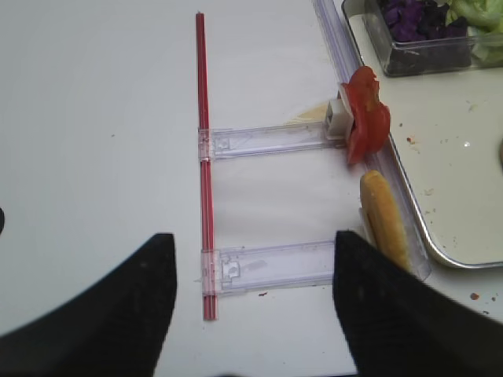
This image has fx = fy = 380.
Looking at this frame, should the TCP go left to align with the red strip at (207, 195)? Yes
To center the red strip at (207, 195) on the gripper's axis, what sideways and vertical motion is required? Left: 4.3 cm, down: 8.9 cm
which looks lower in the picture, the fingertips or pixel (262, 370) Pixel (262, 370)
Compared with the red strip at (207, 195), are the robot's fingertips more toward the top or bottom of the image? Bottom
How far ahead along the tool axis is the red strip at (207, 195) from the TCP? 23.5 cm
